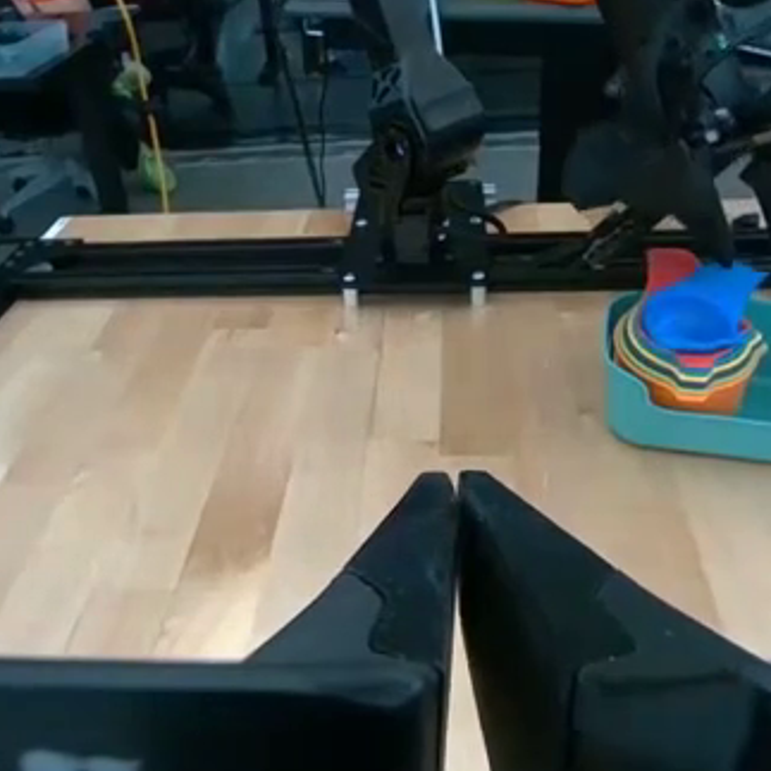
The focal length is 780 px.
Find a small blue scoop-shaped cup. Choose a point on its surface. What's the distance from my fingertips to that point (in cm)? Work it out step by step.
Where the fingertips would meet: pixel (448, 501), depth ≈ 11.0 cm
Small blue scoop-shaped cup: pixel (695, 311), depth ≈ 45.3 cm
Ahead = object depth − fingertip depth = 45.3 − 11.0 = 34.3 cm
Right of the fingertips ≈ 17.7 cm
Down from the fingertips ≈ -5.1 cm
Total distance = √(ahead² + right² + down²) = √(34.3² + 17.7² + (-5.1)²) = 38.9 cm
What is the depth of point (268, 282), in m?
0.673
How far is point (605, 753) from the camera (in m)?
0.053
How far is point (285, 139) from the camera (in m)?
3.470
